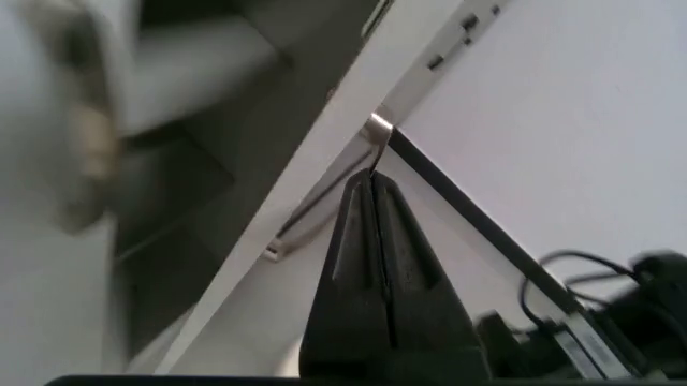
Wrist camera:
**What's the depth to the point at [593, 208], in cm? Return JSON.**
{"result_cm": 107.5}

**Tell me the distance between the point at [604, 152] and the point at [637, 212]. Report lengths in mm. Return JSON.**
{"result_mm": 221}

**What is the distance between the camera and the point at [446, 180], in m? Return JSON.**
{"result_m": 1.225}

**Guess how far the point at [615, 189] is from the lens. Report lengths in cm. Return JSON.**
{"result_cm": 103.9}

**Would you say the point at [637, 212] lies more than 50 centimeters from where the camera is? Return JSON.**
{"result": true}

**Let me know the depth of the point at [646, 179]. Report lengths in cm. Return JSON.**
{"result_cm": 104.6}

